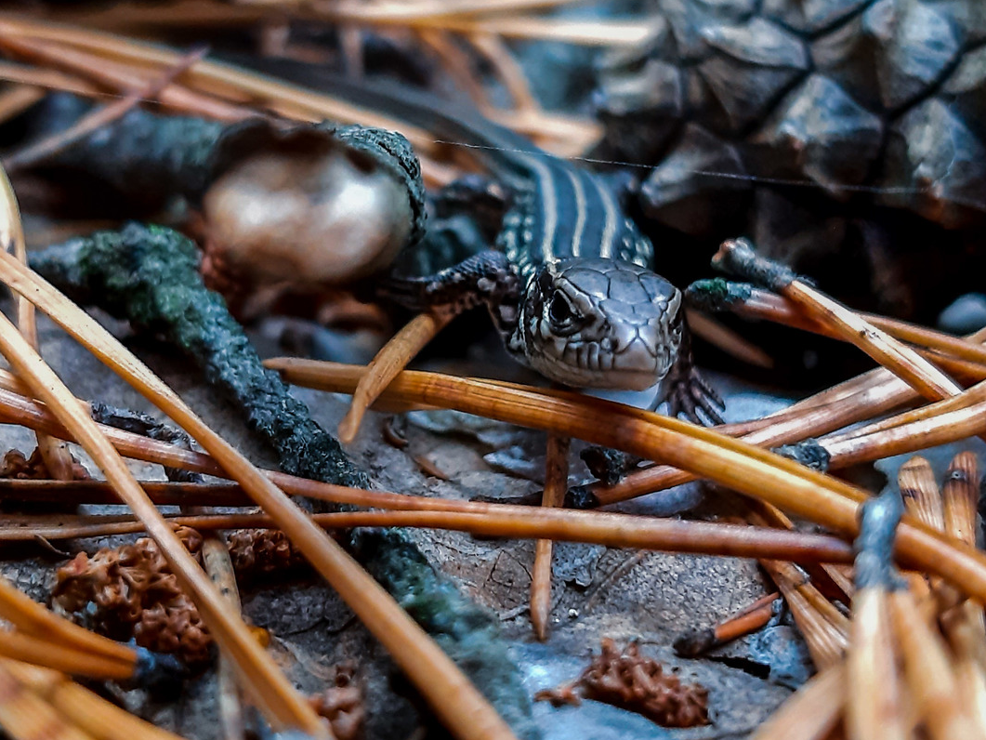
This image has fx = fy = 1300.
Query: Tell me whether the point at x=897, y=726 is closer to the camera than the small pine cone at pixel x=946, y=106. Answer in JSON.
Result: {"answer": true}
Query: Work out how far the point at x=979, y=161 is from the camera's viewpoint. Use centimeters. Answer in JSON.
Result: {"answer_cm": 7.0}
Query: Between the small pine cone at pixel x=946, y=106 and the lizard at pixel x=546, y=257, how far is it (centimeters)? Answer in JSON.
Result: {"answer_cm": 2.4}
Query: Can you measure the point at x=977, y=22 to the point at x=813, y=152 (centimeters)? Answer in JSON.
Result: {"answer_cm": 1.2}
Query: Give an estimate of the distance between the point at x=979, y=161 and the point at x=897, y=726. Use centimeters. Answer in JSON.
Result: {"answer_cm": 3.7}
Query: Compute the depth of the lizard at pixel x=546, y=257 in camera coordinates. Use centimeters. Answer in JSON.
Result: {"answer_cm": 7.6}
